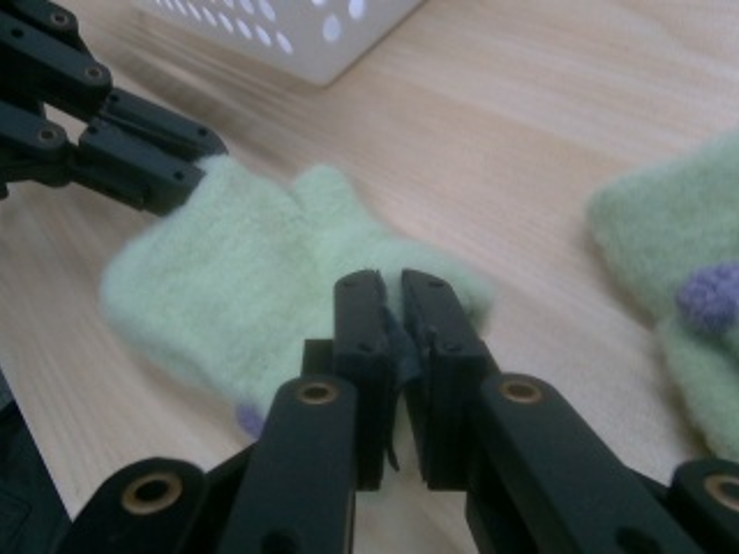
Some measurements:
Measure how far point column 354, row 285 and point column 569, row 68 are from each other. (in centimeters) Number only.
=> 13.9
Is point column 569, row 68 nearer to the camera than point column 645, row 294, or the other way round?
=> point column 645, row 294
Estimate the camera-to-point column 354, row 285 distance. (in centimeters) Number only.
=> 9.6
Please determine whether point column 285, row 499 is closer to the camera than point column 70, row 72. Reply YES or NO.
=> YES.
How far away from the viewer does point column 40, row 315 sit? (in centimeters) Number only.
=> 19.3
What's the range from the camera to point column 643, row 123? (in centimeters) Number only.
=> 16.3
